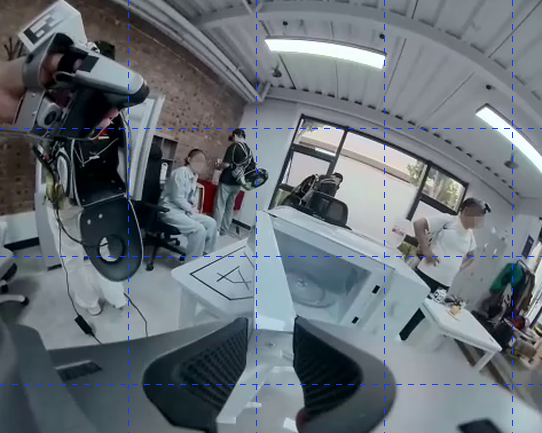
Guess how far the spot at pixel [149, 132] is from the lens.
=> 1.12 m.
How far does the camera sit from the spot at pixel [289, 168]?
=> 3.64 m.
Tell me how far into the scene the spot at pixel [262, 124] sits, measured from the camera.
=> 3.44 m.
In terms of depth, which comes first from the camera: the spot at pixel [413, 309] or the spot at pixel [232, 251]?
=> The spot at pixel [413, 309].
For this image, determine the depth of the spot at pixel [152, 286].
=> 1.32 m.
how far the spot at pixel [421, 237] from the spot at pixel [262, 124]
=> 3.38 m.
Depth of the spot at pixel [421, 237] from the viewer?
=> 1.25 m.
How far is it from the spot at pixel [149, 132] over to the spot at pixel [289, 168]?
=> 2.86 m.
